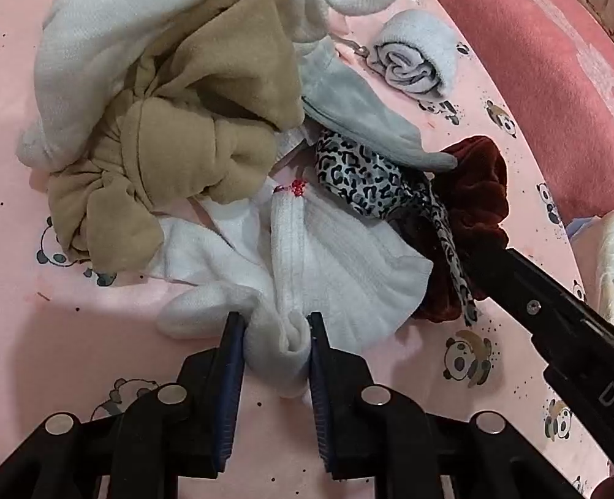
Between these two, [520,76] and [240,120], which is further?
[520,76]

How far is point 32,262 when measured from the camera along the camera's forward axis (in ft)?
0.367

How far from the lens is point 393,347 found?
0.157m

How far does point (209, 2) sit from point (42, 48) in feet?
0.143

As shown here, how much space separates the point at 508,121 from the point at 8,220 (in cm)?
33.5

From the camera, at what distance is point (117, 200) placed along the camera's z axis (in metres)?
0.101

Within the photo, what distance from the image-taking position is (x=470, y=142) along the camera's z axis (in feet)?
0.488

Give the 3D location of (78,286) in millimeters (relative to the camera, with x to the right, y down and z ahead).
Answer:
(-81, 14, 117)

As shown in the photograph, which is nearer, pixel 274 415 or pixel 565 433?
pixel 274 415

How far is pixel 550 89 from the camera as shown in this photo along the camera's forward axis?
0.345 metres

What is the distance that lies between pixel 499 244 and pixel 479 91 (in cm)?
19.1

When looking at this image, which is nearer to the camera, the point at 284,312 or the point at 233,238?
the point at 284,312

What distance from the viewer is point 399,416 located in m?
0.072

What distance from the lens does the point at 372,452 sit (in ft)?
0.221

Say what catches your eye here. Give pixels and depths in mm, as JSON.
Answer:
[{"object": "white sock", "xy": [330, 279], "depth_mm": 133}, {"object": "grey sock", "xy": [355, 113], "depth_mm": 157}, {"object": "leopard-print scrunchie", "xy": [361, 181], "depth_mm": 139}, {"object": "tan cloth", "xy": [178, 145], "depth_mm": 100}]

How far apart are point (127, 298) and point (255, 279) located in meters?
0.047

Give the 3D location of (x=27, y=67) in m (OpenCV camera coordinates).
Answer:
(-0.136, -0.088, 0.131)

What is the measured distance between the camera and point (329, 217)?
0.139 metres
